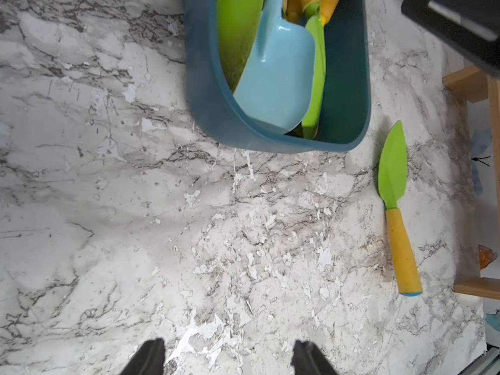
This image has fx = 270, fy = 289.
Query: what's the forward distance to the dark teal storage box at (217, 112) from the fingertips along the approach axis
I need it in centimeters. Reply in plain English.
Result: Along where the gripper points, the separation between its tips and the dark teal storage box at (217, 112) is 12.1 cm.
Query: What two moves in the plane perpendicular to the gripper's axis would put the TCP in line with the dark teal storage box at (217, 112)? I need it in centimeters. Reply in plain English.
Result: Aligning the claw with the dark teal storage box at (217, 112) in gripper coordinates takes 0.6 cm to the left and 5.6 cm up.
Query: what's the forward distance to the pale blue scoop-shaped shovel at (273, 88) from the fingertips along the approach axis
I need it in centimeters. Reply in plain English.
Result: Along where the gripper points, the separation between its tips and the pale blue scoop-shaped shovel at (273, 88) is 15.3 cm.
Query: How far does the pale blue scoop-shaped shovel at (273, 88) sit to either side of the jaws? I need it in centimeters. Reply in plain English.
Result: The lateral offset of the pale blue scoop-shaped shovel at (273, 88) from the gripper fingertips is 3.5 cm to the right.
